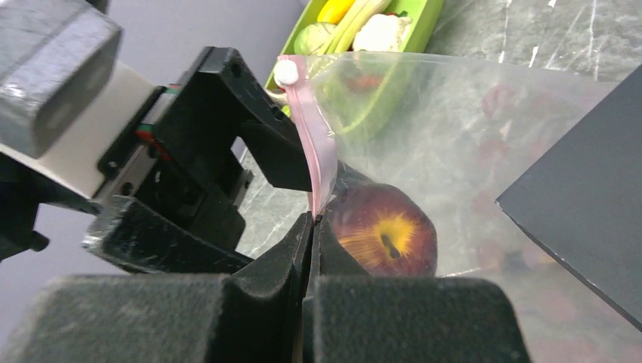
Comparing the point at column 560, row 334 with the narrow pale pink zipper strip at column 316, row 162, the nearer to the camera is the narrow pale pink zipper strip at column 316, row 162.
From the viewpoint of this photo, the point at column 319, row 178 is 15 cm away.
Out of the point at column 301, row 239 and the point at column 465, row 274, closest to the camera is the point at column 301, row 239.
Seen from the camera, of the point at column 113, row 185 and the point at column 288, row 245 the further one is the point at column 113, row 185.
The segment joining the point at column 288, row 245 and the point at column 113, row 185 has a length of 8 cm.
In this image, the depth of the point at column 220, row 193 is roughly 18 cm.
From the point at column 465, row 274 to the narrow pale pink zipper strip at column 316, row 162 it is 31 cm.
